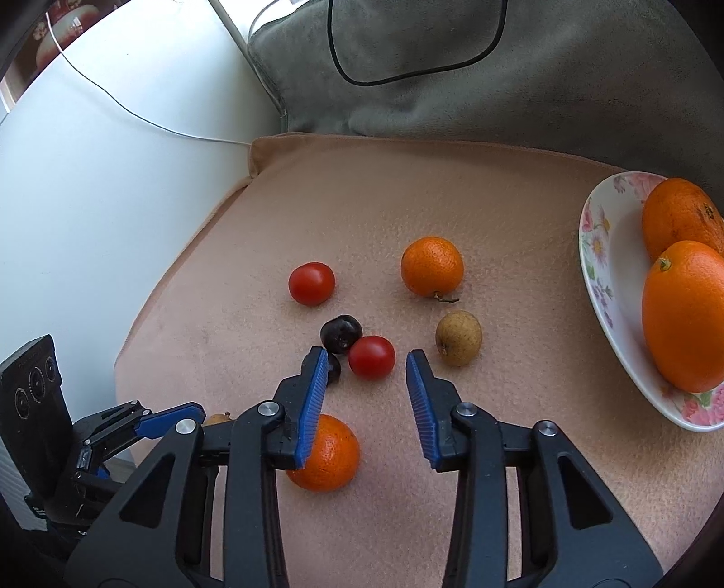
If this photo were flipped upside down, would the tangerine seen at (432, 267) appear below the small red tomato seen at (372, 357)?
a: no
b: yes
-> b
To make the centring error on the flowered plate seen at (602, 271) worse, should the camera be rotated right or left?
a: left
b: right
-> a
